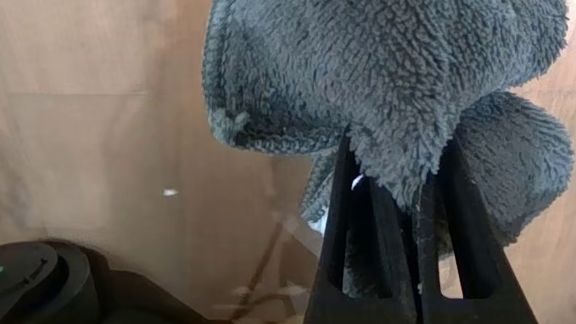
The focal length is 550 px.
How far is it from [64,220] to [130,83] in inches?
6.50

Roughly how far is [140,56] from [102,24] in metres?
0.038

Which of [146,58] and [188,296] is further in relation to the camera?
[188,296]

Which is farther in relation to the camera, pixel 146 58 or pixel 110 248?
pixel 110 248

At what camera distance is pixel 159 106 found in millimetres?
487

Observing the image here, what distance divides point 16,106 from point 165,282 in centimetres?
21.5

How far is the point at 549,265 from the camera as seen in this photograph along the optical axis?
50.7 cm

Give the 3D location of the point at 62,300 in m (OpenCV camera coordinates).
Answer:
(-0.196, 0.121, 0.508)

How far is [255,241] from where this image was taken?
1.756ft

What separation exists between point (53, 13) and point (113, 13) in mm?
50

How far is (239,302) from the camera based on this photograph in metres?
0.571

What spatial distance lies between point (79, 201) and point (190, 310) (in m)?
0.156

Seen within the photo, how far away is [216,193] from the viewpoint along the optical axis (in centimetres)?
51.8

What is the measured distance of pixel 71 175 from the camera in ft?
1.744

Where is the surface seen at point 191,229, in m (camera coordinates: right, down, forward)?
(-0.092, 0.064, 0.540)

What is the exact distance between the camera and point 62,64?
48.2 centimetres

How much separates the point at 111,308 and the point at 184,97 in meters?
0.224

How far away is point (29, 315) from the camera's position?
18.99 inches

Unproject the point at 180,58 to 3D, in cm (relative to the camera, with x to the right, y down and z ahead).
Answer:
(-8.8, -8.6, 46.4)

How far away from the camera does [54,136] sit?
51.6cm
